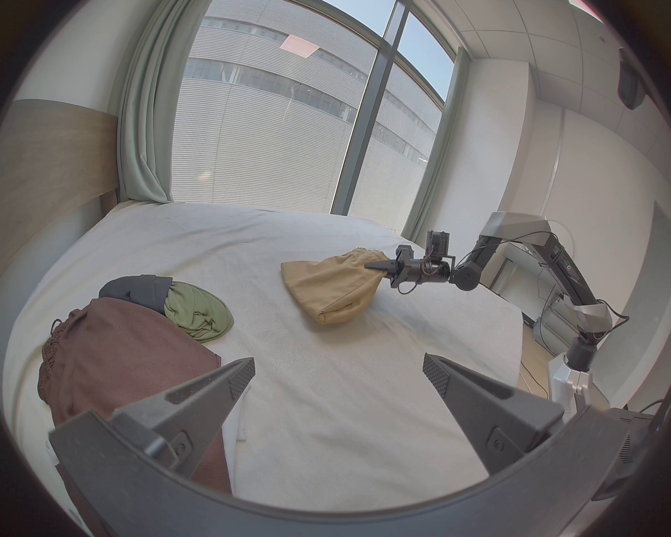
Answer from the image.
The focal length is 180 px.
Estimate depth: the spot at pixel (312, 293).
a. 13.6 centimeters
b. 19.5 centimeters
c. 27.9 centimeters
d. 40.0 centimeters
d.

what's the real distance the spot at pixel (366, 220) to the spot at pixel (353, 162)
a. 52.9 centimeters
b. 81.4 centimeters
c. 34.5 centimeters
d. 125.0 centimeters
a.

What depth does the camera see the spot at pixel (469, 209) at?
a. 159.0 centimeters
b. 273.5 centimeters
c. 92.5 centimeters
a.

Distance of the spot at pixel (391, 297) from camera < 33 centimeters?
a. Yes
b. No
b.

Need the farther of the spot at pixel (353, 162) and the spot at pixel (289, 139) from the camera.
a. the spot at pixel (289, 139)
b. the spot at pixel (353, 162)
b.

